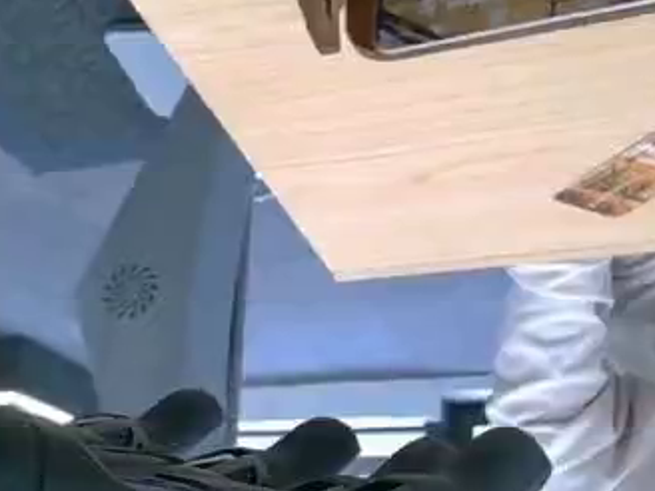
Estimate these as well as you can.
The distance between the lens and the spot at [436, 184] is fifty-two centimetres.
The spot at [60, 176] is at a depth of two hundred eight centimetres.
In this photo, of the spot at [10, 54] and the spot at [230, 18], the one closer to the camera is the spot at [230, 18].
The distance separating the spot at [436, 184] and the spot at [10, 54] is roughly one hundred thirty-five centimetres.
